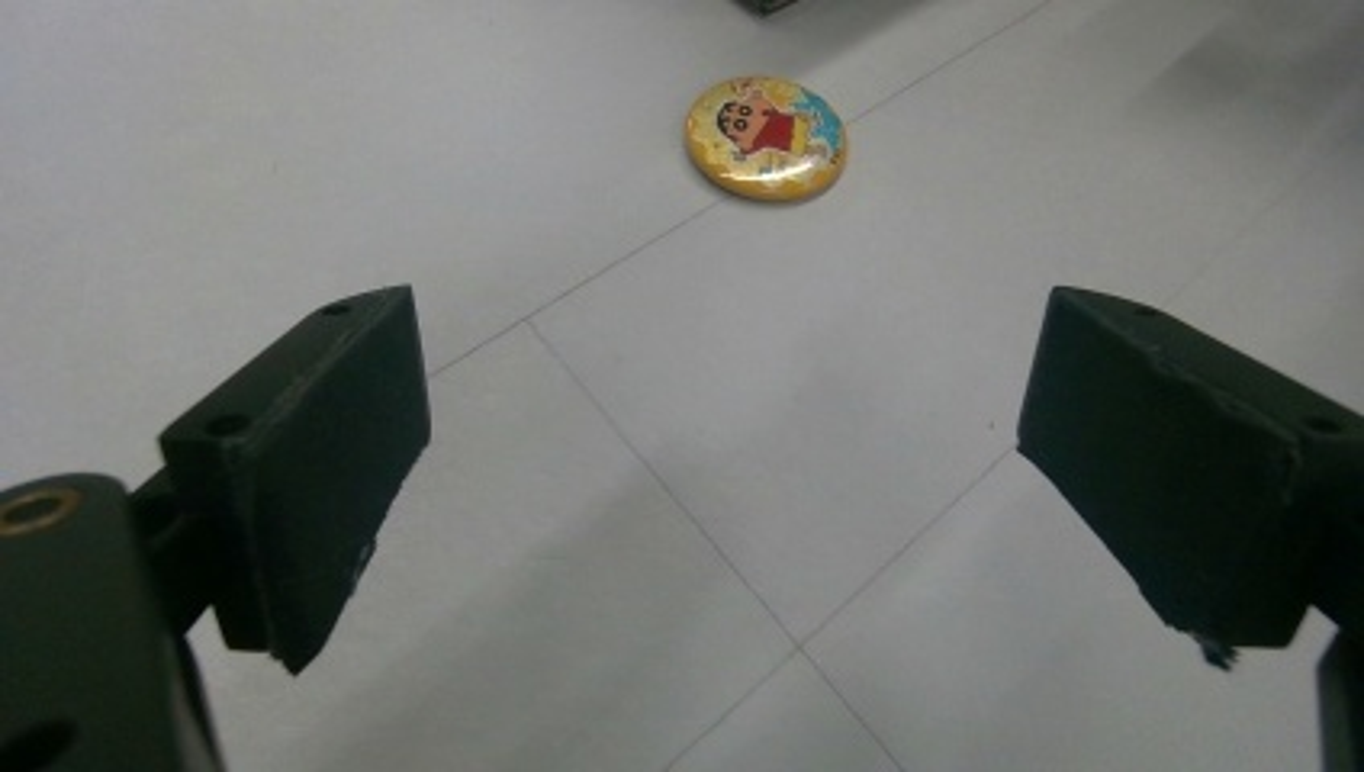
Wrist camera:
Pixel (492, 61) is 0 mm above the work surface.
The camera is 136 mm above the work surface.
